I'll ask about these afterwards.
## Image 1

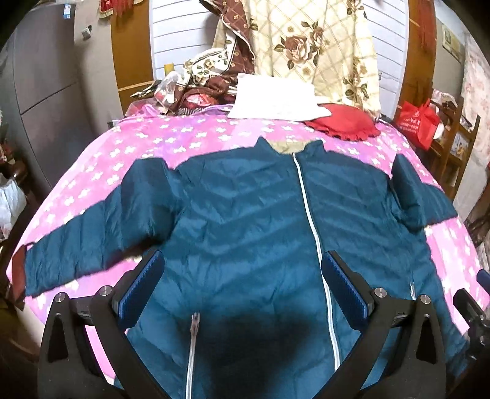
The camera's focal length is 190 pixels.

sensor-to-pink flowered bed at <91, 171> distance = 46 cm.
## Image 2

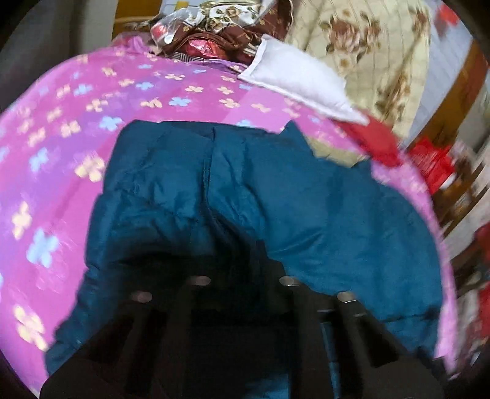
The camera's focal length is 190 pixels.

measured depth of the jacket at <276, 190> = 14 cm.
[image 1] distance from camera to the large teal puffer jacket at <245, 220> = 31 cm.
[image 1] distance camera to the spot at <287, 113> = 71 cm.
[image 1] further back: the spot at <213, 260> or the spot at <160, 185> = The spot at <160, 185>.
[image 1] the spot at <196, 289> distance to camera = 23 cm.
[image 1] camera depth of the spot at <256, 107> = 73 cm.
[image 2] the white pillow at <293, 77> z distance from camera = 48 cm.
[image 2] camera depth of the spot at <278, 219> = 14 cm.
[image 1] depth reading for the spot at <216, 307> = 21 cm.
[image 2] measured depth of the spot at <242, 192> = 14 cm.
